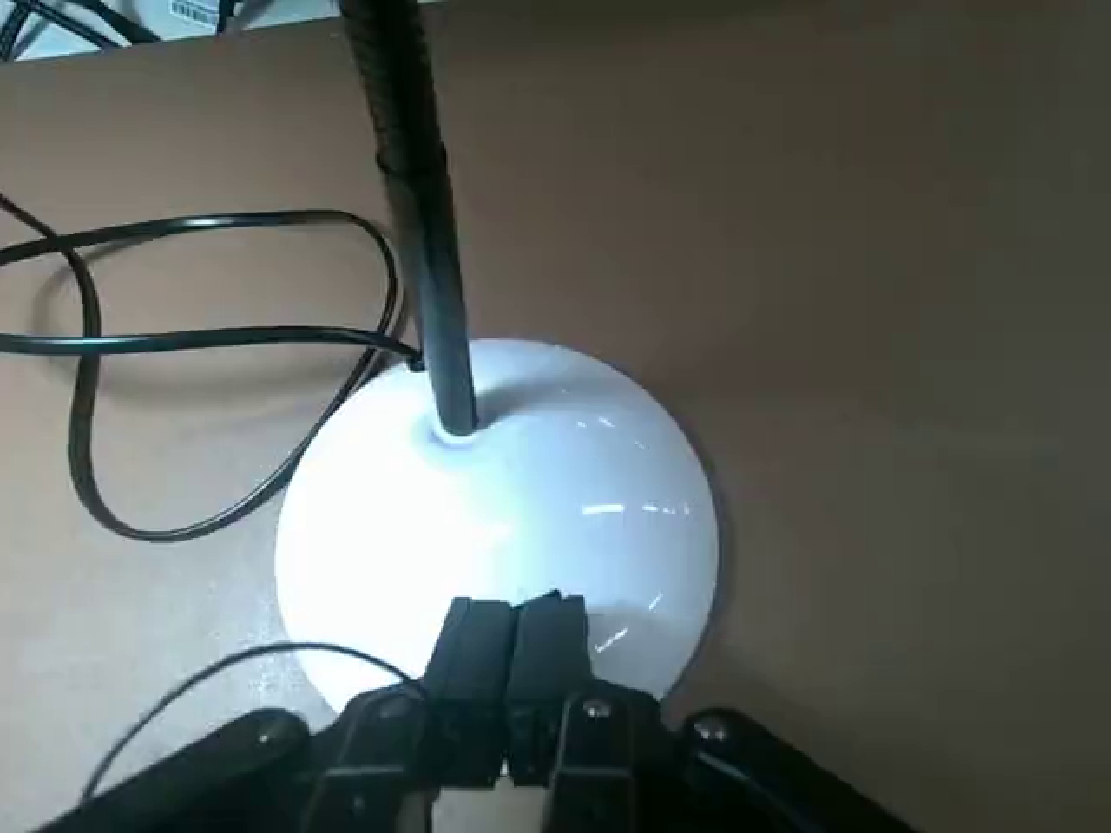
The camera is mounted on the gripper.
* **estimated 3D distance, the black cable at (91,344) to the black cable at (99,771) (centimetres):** 12.0
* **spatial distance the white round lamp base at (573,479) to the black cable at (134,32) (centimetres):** 30.5
